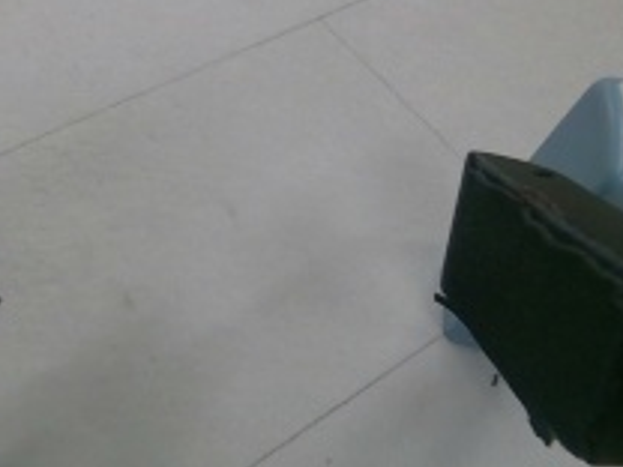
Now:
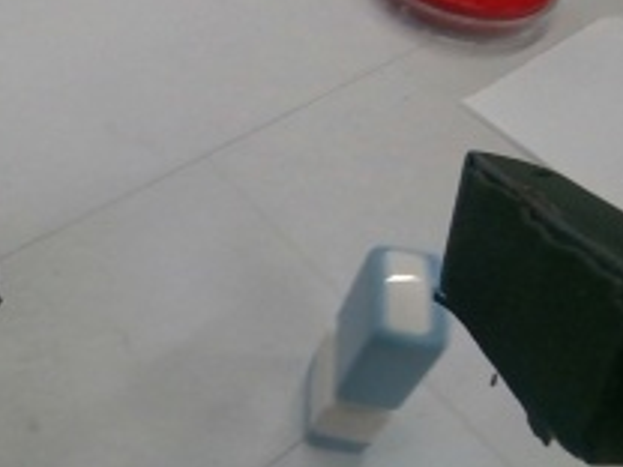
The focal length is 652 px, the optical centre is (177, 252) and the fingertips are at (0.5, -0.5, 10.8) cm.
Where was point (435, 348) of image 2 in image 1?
out of view
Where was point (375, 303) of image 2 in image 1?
[607, 143]
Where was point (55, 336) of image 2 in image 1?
[150, 205]
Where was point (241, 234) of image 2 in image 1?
[364, 105]
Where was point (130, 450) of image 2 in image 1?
[240, 334]
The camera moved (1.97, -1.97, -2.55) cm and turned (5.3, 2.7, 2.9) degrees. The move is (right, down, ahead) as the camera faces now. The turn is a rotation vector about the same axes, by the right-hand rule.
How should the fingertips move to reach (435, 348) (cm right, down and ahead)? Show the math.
Match in image 1: out of view, so can't triangulate
Depth by eye ≈ 11.8 cm
Right of the camera = (x - centre x) × depth / focal length = (435 - 177) × 11.8 / 652 = 4.7 cm
Down from the camera = (y - centre y) × depth / focal length = (348 - 252) × 11.8 / 652 = 1.7 cm
Offset = (right, down, depth) - fingertips = (4.7, 1.7, 11.8) - (0.5, -0.5, 10.8) = (4.2, 2.2, 1.0) cm
Would closing now pinch that exact spot? no
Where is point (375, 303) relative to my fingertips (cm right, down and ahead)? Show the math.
Match in image 1: (607, 143)
Lens distortion: small
With the camera's turn undone = (607, 143) rotated by (-5.3, -2.7, -2.9) degrees = (555, 187)
Shift in x = 555 - 375 = 180 px
Pixels from centre = 555 - 177 = 378 px
Depth = (focal length × move right - pixels from centre × move ahead) / shift = (652 × 1.97 - 378 × (-2.55)) / 180 = (1284.44 - (-963.9)) / 180 = 2248.34 / 180 = 12.5 cm
Right of the camera = (x - centre x) × depth / focal length = (375 - 177) × 12.5 / 652 = 3.8 cm
Down from the camera = (y - centre y) × depth / focal length = (303 - 252) × 12.5 / 652 = 1.0 cm
Offset = (right, down, depth) - fingertips = (3.8, 1.0, 12.5) - (0.5, -0.5, 10.8) = (3.3, 1.5, 1.7) cm
Would closing now pinch that exact spot? no
